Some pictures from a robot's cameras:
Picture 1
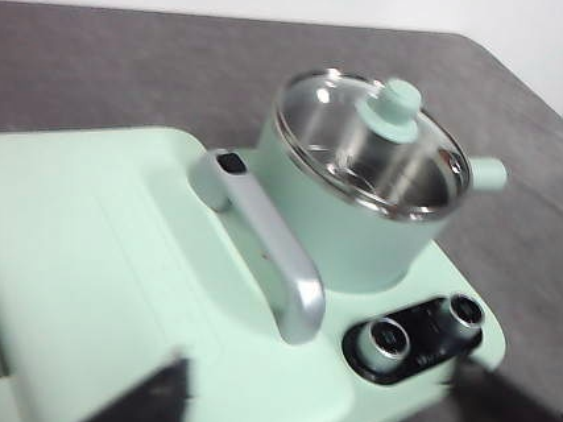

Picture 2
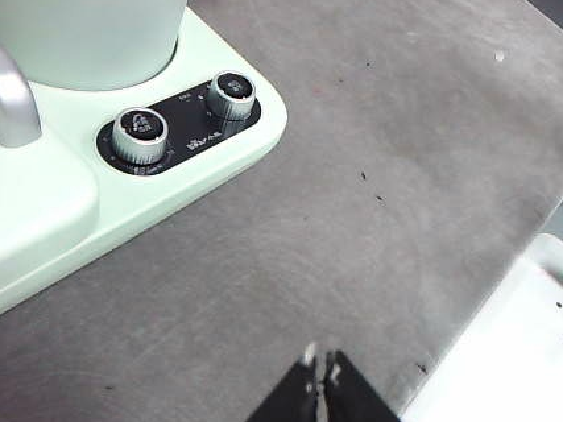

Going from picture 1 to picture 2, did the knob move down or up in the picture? up
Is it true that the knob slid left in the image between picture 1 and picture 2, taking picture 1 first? yes
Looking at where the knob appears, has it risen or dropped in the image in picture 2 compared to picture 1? risen
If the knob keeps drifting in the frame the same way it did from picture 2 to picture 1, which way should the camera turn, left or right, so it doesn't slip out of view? right
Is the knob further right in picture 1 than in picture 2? yes
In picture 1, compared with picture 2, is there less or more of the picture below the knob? less
